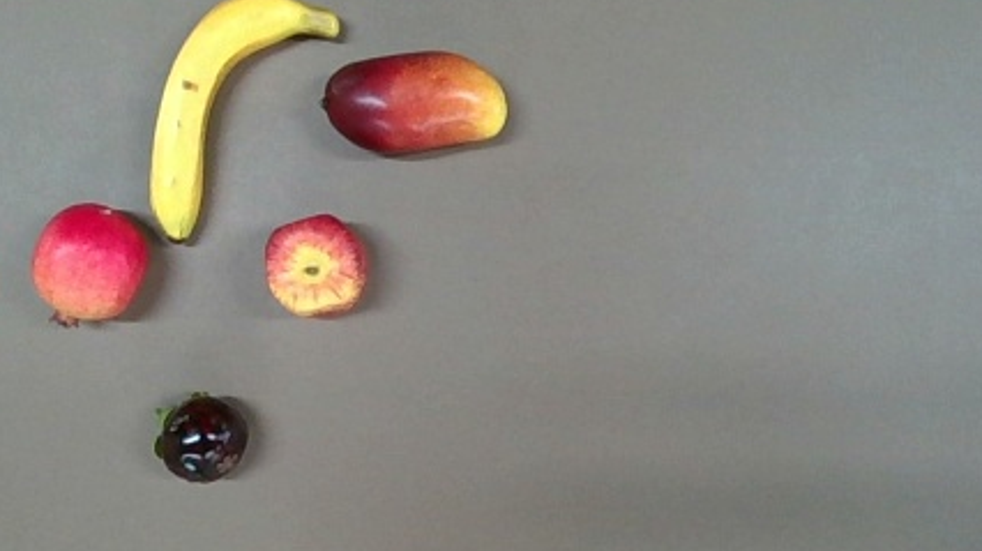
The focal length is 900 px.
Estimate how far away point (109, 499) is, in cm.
67.0
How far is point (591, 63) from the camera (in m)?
0.630
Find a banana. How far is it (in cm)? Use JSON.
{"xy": [243, 24], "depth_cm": 60.7}
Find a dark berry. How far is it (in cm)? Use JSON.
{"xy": [206, 432], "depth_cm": 61.6}
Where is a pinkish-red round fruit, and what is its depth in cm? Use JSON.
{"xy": [88, 266], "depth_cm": 58.6}
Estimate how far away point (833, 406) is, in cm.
64.5
